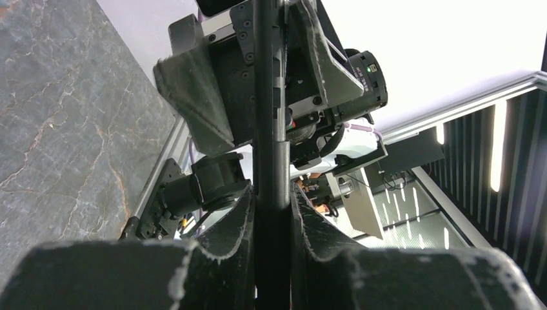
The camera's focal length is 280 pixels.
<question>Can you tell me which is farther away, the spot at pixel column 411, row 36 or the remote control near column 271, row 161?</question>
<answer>The spot at pixel column 411, row 36</answer>
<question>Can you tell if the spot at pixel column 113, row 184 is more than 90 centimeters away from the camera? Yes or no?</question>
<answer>No</answer>
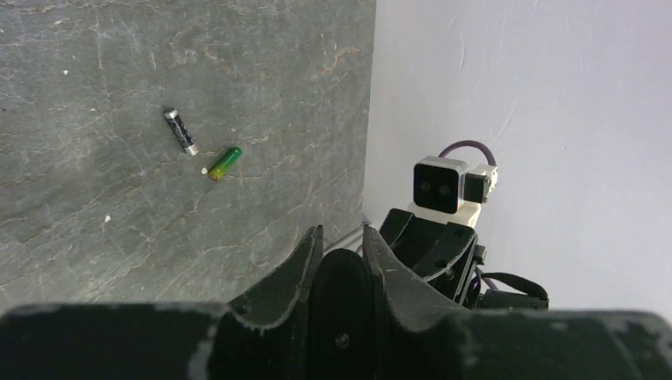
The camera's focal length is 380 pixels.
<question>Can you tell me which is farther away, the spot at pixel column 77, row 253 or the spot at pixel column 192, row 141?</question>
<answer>The spot at pixel column 192, row 141</answer>
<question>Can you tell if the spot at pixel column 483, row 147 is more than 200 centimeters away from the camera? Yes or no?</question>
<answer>No</answer>
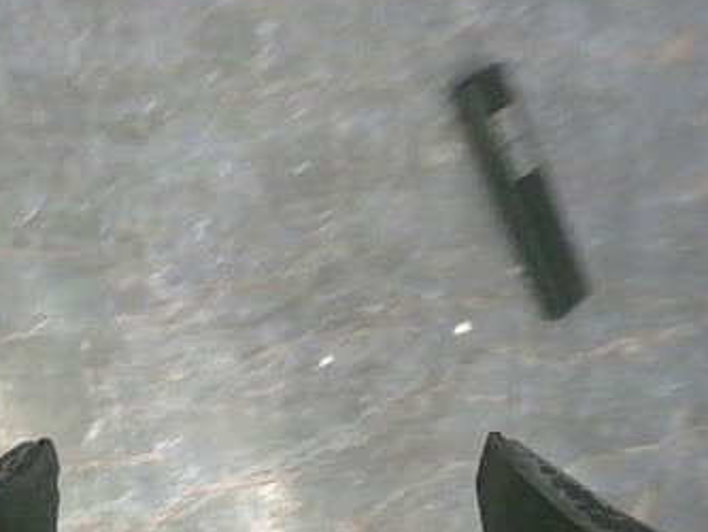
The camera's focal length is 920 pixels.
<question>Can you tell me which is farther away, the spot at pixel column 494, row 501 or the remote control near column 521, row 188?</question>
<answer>The remote control near column 521, row 188</answer>
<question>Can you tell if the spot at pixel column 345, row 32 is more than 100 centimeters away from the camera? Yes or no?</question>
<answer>No</answer>
